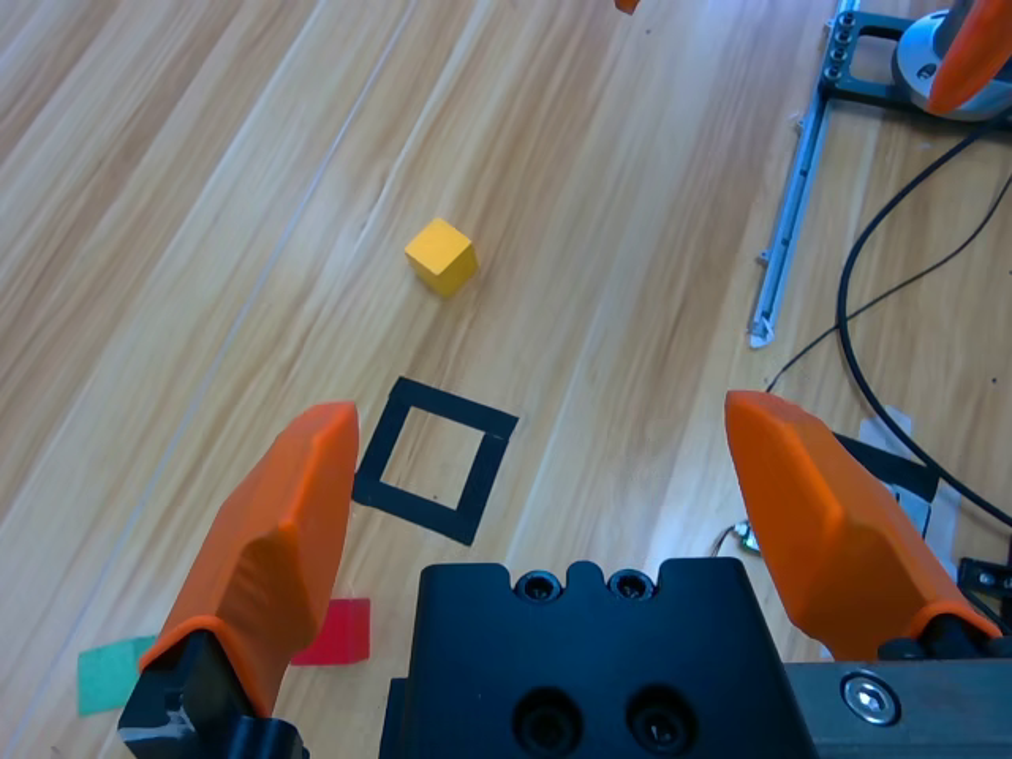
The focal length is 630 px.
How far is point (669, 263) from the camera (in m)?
0.502
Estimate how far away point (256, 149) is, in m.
0.588
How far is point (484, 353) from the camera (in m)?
0.494
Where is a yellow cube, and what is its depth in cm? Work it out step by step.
Position in the image: (440, 253)
Endpoints: (419, 233), (466, 280)
Size in pixels = √((466 - 419)² + (280 - 233)²) = 66 px
Actual size ≈ 5.2 cm
Depth = focal length × actual size / size in pixels = 630 × 5.2 / 66 = 49.6 cm
